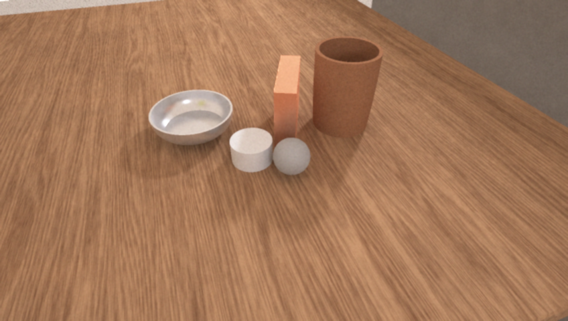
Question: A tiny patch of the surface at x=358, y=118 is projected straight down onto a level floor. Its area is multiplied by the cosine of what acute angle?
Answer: 87 degrees

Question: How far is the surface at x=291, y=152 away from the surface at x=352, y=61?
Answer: 16cm

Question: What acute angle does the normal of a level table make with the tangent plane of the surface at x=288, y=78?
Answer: 90 degrees

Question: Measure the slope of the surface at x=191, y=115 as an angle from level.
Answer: 0 degrees

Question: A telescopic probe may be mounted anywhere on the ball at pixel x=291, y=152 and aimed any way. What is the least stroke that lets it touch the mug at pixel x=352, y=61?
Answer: 6cm

